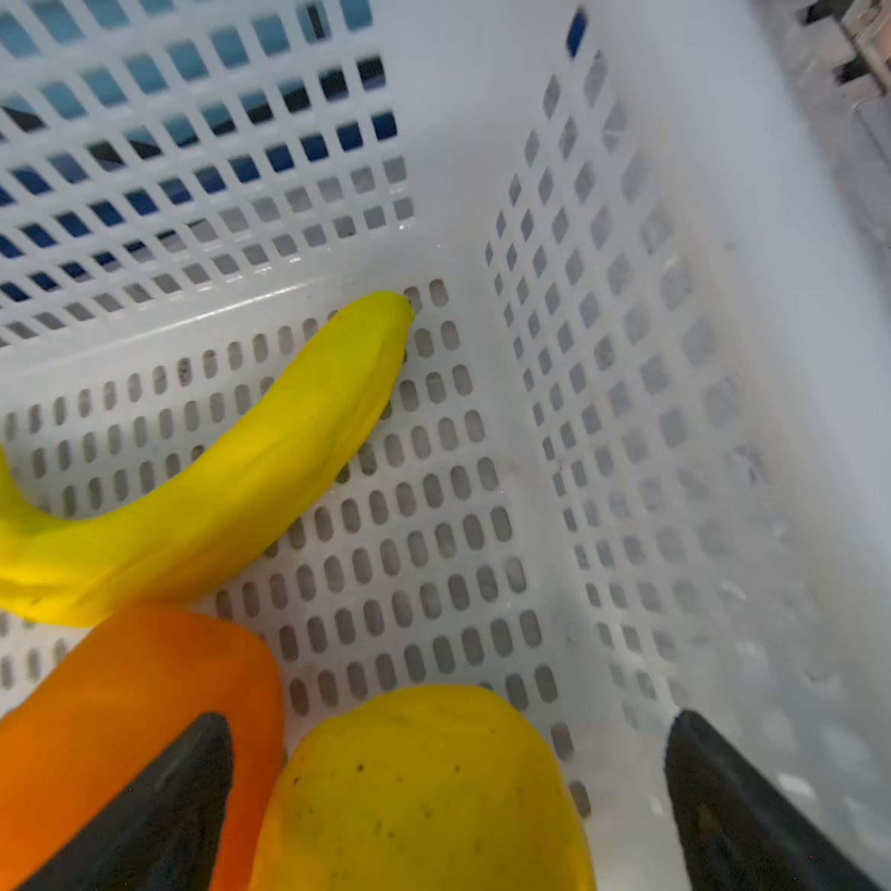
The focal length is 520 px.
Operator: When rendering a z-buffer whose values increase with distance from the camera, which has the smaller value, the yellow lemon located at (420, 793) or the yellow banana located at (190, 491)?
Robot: the yellow lemon
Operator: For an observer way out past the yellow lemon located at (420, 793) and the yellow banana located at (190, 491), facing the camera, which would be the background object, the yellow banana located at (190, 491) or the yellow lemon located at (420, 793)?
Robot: the yellow lemon
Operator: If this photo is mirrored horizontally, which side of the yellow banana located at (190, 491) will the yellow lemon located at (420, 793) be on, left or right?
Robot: left
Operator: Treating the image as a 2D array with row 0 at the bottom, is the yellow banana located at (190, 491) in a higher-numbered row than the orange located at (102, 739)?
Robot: yes
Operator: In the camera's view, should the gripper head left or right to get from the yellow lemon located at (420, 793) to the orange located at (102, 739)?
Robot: left
